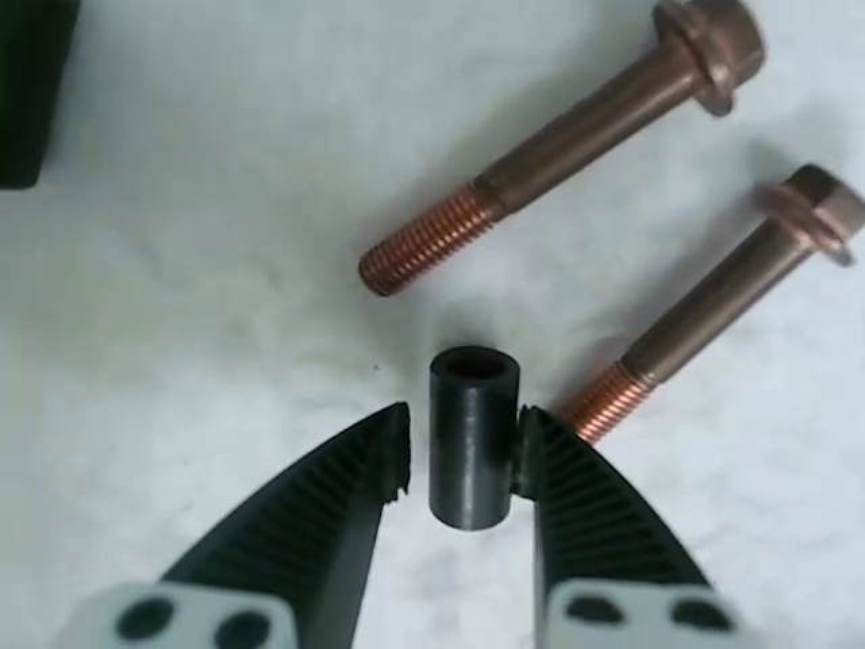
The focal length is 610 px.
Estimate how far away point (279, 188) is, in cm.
11.8
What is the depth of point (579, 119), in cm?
10.5
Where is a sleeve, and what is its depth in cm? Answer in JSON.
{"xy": [473, 433], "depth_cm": 11.6}
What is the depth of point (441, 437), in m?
0.119
